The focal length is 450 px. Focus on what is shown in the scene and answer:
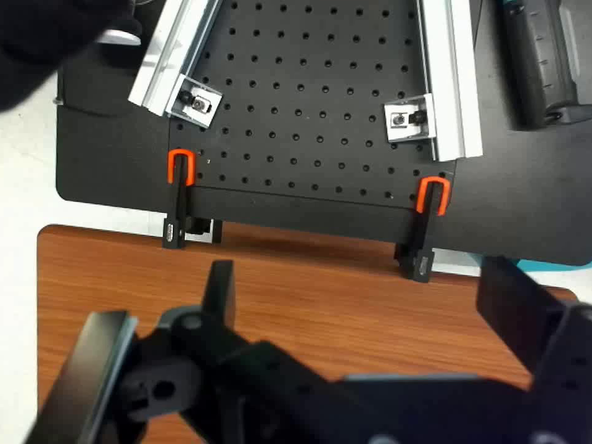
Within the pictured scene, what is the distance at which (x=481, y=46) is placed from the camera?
45.0 centimetres

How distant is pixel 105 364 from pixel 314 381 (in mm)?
46

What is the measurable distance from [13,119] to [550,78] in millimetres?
1364

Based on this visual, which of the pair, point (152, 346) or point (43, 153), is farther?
point (43, 153)

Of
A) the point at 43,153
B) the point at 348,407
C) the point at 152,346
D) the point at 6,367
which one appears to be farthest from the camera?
the point at 6,367

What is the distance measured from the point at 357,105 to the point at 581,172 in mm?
232

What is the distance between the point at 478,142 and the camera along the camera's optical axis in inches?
17.22

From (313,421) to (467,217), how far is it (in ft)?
1.45

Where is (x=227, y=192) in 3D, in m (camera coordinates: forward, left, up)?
(0.506, 0.077, 0.033)

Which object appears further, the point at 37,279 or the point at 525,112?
the point at 37,279

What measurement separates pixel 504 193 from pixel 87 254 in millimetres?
461

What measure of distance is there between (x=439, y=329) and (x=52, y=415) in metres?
0.46

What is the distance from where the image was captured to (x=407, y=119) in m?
0.46

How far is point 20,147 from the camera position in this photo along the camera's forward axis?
4.240 feet

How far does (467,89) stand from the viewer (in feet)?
1.42

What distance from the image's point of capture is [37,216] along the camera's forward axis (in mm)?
1323

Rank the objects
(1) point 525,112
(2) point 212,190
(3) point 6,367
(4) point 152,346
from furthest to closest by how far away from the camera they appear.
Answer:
(3) point 6,367, (2) point 212,190, (1) point 525,112, (4) point 152,346

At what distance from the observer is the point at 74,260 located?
51.8cm

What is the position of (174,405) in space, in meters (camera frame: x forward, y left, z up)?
(0.113, 0.031, -0.046)

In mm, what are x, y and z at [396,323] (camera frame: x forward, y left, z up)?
(496, -109, -111)

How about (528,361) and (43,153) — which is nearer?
(528,361)

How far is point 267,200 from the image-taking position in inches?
19.77

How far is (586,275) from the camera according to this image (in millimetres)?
1144
